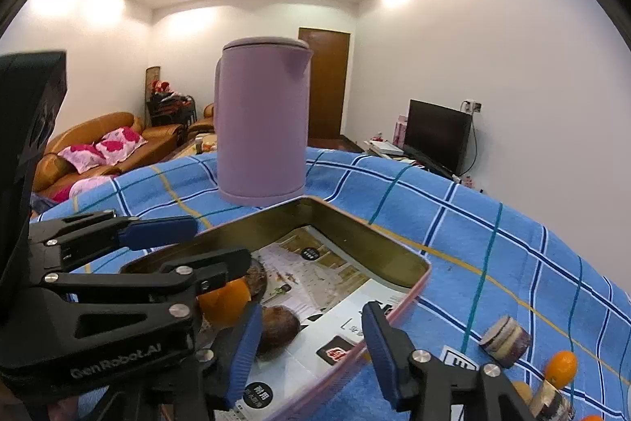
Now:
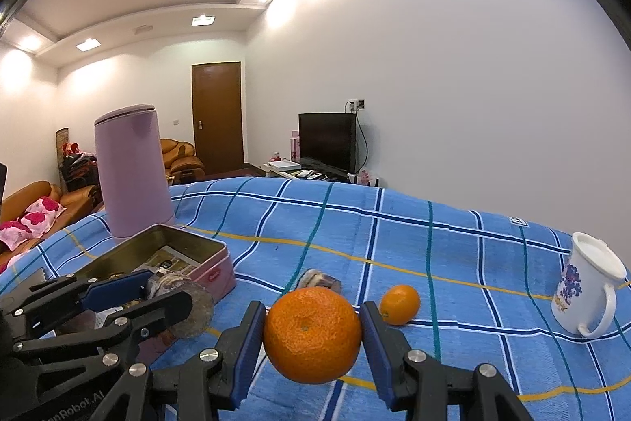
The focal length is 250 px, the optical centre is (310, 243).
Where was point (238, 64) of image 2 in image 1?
[347, 35]
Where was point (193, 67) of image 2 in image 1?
[300, 29]
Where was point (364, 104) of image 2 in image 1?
[481, 108]
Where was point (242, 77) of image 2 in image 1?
[350, 49]
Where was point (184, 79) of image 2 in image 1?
hidden
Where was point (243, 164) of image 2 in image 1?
[338, 135]
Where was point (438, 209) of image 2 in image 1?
[586, 269]
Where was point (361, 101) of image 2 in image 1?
[478, 104]
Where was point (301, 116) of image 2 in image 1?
[412, 102]
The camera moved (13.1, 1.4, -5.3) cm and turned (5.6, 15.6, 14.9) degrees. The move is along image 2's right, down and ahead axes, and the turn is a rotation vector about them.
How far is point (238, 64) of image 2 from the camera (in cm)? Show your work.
In image 1: (347, 35)
Lens distortion: too large to triangulate
Depth ≈ 340.2 cm
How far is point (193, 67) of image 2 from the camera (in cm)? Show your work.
In image 1: (300, 29)
Lens distortion: too large to triangulate
Depth ≈ 306.7 cm
